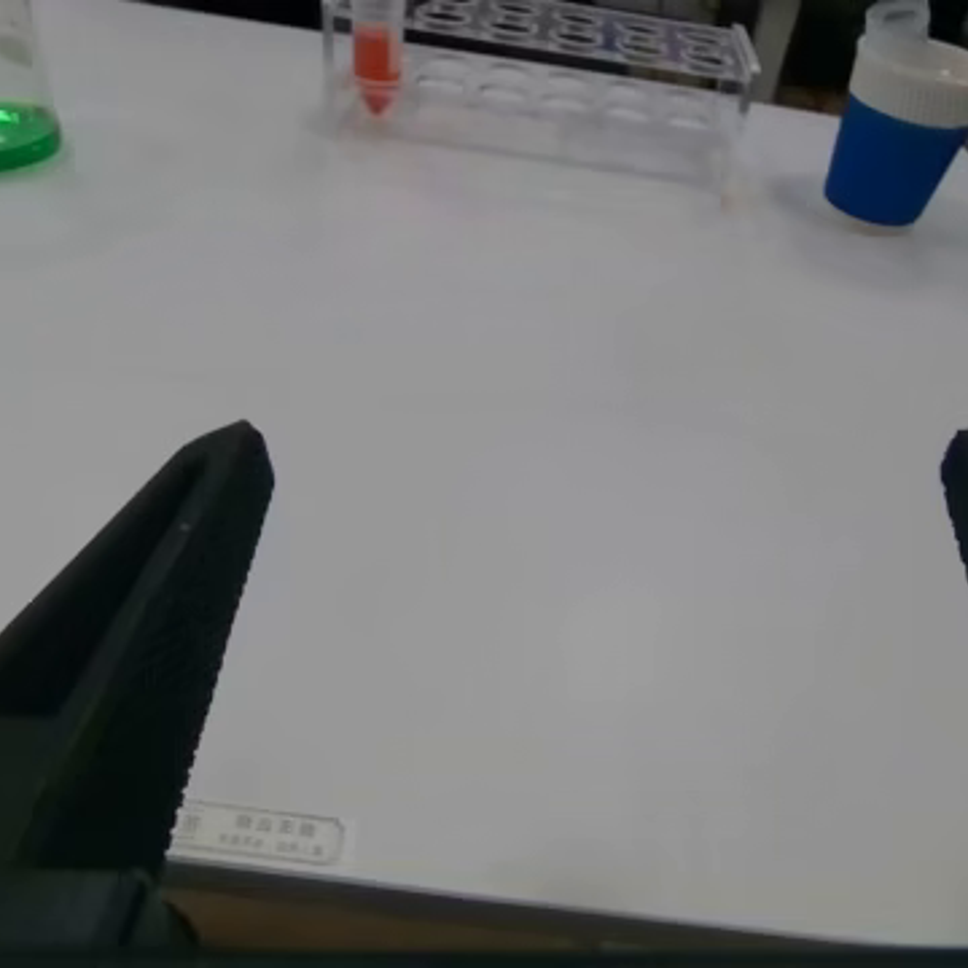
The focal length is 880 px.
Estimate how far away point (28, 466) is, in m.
0.294
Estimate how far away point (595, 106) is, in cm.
55.7
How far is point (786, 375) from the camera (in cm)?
39.4
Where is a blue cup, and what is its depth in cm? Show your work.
Position in the image: (920, 84)
Edges: (848, 113), (957, 150)
Span in the image = √((957 − 848)² + (150 − 113)²) = 115 px
True span ≈ 6.2 cm
Distance from the camera = focal length × true span ÷ span in the image = 880 × 6.2 ÷ 115 = 47.4 cm
